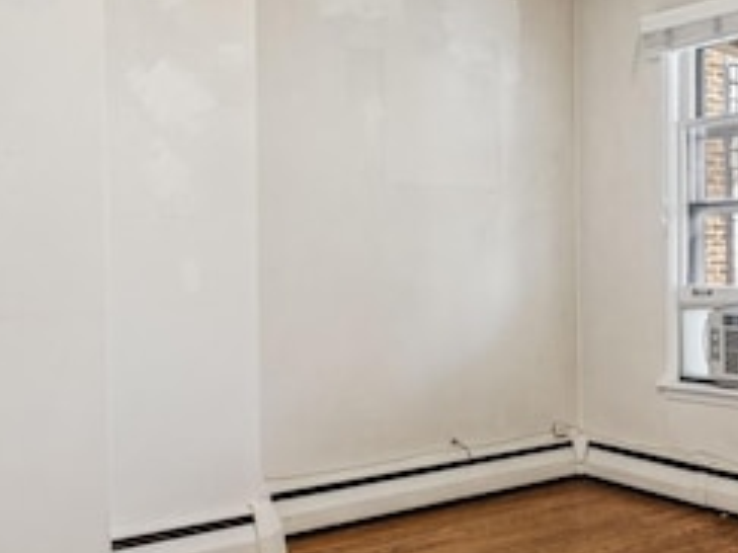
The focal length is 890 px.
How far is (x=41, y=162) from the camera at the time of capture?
2.69 meters

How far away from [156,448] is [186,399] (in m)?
0.21

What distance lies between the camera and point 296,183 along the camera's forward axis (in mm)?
4022

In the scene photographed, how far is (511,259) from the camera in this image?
466cm

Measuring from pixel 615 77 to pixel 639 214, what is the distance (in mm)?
762

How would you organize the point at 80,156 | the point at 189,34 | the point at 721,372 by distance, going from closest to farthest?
the point at 80,156
the point at 189,34
the point at 721,372

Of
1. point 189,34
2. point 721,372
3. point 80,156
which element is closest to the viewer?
point 80,156

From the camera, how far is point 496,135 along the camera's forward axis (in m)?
4.59

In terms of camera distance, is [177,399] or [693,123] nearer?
[177,399]

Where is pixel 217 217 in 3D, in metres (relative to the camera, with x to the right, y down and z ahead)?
(-0.57, -0.23, 3.56)

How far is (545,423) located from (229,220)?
2192mm

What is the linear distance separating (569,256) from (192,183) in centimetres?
228

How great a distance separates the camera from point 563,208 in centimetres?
485

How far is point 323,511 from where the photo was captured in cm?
391

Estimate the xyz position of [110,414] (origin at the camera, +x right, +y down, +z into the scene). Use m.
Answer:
(-0.92, 0.51, 3.40)

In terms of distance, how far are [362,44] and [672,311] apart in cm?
203

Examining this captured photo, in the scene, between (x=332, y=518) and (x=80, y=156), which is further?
(x=332, y=518)

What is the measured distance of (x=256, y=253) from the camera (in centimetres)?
370

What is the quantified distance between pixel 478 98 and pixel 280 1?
1.14 m

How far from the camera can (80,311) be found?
9.03ft

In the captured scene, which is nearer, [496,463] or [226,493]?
[226,493]

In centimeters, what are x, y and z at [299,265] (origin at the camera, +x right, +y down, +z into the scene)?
(-29, -5, 404)

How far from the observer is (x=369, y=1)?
13.7ft
